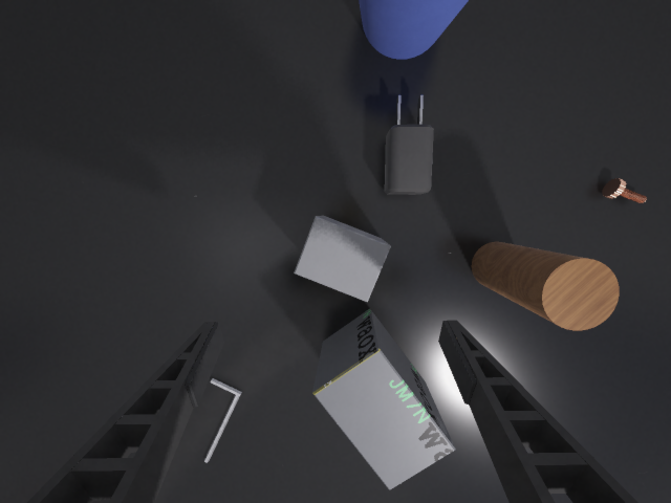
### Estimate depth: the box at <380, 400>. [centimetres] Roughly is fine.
About 15 centimetres.

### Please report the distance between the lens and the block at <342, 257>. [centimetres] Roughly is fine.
About 15 centimetres.

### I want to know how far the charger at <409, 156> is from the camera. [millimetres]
About 168 millimetres.

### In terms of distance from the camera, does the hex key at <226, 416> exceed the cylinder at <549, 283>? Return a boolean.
True

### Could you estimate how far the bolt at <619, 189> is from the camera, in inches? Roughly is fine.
About 7 inches.

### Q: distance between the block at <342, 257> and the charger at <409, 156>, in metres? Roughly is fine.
About 0.07 metres.

